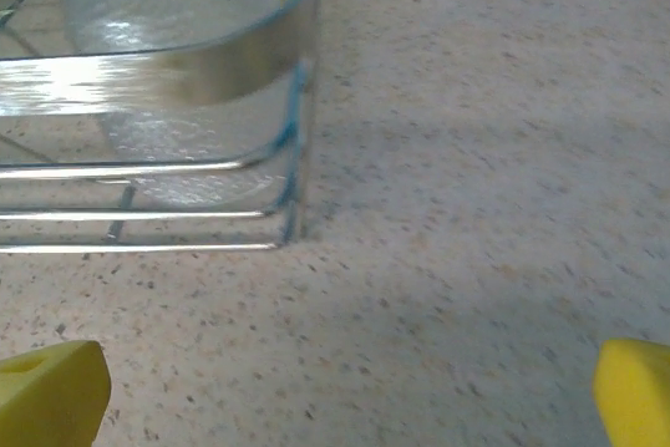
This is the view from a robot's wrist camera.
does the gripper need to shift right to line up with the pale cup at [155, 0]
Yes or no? No
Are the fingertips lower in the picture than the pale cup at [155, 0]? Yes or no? Yes
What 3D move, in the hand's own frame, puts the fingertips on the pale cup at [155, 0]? Left by 0.049 m, then up by 0.060 m, then forward by 0.063 m
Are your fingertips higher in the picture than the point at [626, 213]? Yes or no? No
